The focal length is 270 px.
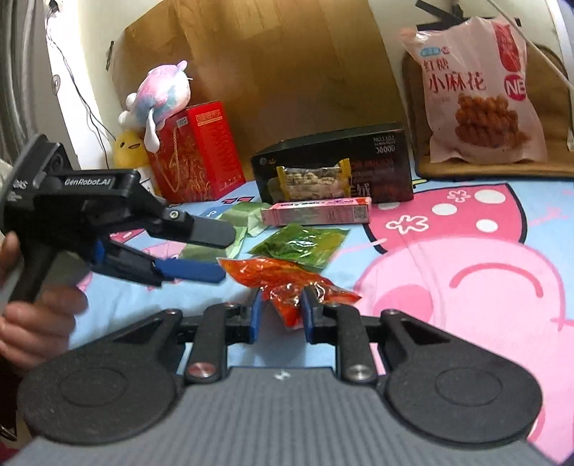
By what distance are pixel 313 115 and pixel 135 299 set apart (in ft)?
1.442

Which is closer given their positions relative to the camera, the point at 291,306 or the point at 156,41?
the point at 291,306

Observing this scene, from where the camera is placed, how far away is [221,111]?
20.42 inches

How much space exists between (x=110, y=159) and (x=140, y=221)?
2.893 ft

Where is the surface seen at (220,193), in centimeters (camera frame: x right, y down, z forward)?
(-12.3, -8.0, 53.1)

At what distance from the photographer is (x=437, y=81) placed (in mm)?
309

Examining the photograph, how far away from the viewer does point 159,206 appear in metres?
0.134

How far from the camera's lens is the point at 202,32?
467mm

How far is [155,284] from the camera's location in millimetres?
204

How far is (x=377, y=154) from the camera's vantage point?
0.280 metres

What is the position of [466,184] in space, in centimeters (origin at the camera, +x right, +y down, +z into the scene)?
(23.6, -6.0, 27.7)

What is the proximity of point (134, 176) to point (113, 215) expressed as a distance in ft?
0.088

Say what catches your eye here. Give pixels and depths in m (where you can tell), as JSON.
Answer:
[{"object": "orange snack packet", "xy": [287, 283]}, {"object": "cartoon bedsheet", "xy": [466, 287], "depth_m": 0.151}, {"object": "green packet", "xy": [301, 246], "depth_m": 0.249}]

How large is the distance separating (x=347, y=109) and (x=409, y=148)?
0.457 ft

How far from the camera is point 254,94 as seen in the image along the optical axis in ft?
1.661

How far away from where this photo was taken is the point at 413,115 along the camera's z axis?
0.412m

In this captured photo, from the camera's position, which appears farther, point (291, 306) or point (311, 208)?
point (311, 208)

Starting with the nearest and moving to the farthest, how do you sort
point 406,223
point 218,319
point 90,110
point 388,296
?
point 218,319 → point 388,296 → point 406,223 → point 90,110
